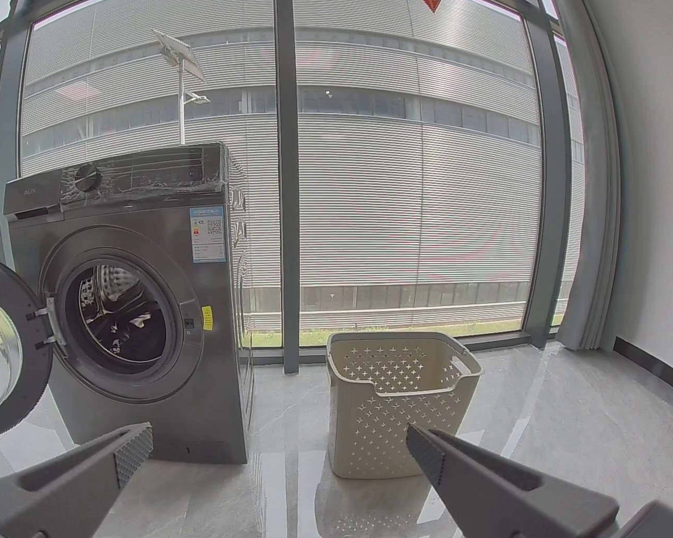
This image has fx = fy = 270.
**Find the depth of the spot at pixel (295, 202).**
1.023m.

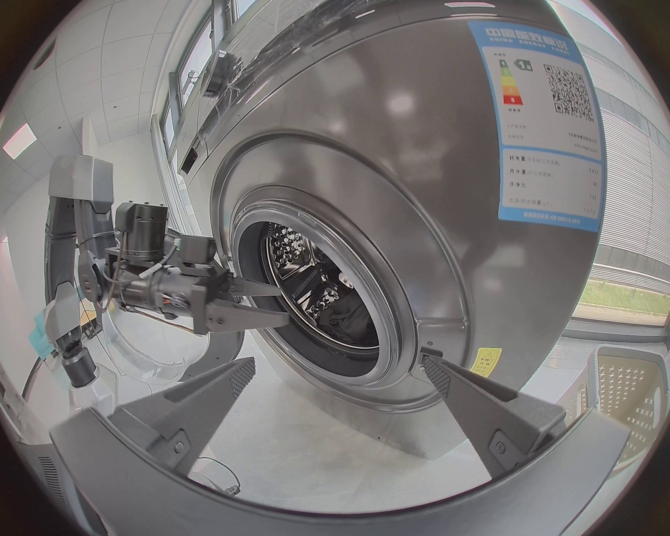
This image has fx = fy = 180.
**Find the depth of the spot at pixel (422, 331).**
0.146m.

